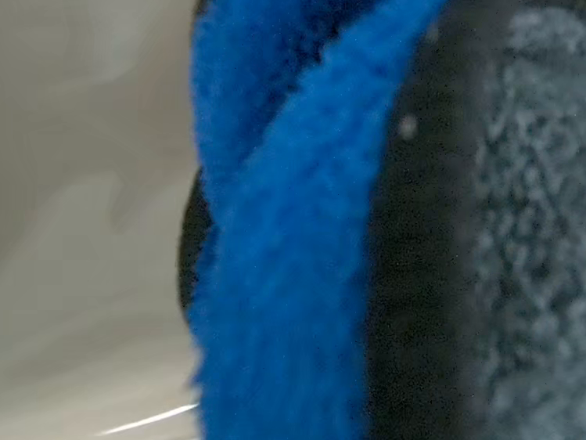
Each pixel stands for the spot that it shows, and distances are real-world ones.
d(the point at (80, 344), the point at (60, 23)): 88 millimetres
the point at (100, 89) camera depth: 172 millimetres
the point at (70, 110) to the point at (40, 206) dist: 27 millimetres
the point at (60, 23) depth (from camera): 168 millimetres
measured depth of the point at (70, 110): 171 millimetres
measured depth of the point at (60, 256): 177 millimetres
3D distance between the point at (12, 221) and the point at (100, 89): 41 millimetres
